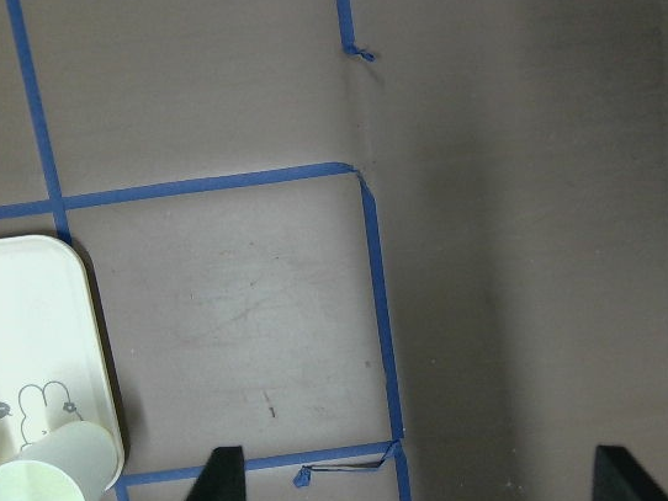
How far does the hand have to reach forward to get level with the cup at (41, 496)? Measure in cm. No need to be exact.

I'd say 27 centimeters.

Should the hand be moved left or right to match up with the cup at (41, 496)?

For the cup at (41, 496), it's left.

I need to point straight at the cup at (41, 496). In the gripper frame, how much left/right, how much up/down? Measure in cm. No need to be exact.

Move 28 centimeters left and 17 centimeters down.

